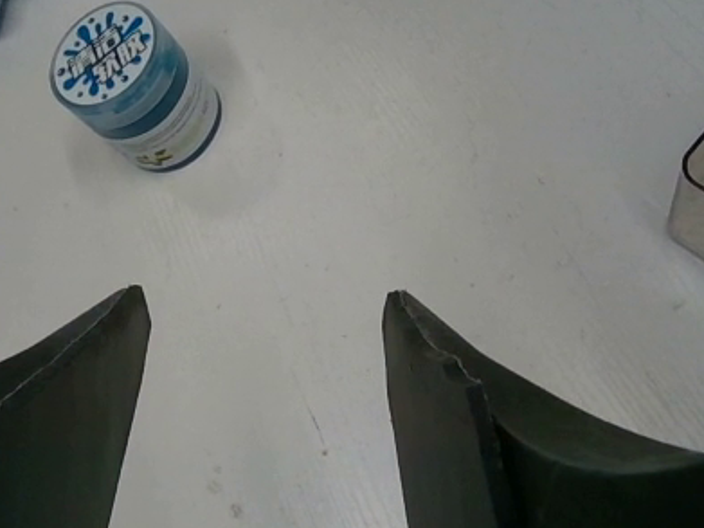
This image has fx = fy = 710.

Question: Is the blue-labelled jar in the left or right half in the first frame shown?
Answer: left

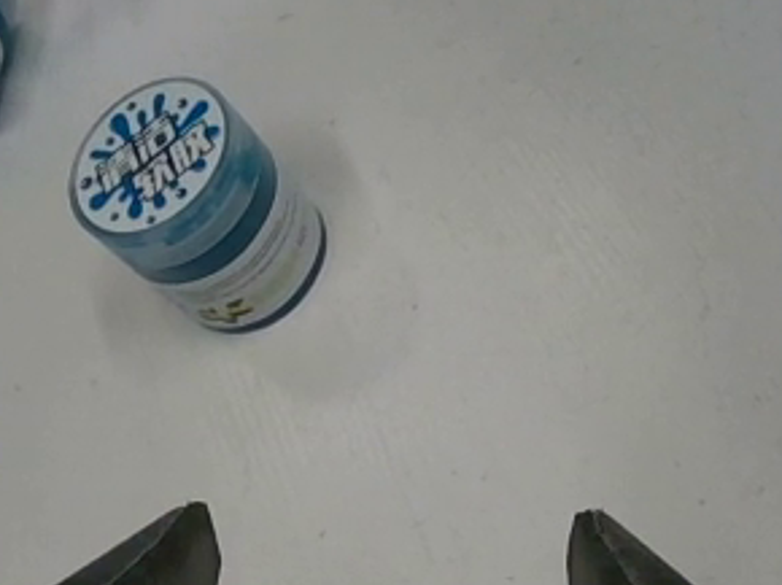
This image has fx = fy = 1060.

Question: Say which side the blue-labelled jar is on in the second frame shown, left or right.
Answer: left

